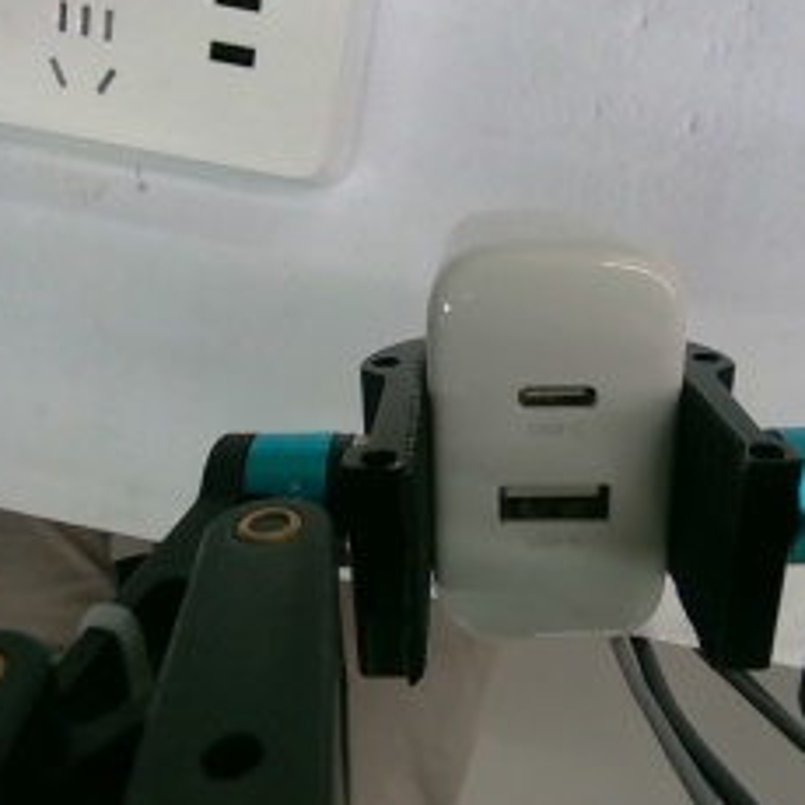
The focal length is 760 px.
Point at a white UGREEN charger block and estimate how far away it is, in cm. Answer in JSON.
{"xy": [554, 302], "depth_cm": 9.3}
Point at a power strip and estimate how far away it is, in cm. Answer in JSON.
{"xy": [194, 71], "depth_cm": 20.3}
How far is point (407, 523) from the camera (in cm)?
8.2
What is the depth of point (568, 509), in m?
0.102
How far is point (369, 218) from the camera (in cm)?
23.8
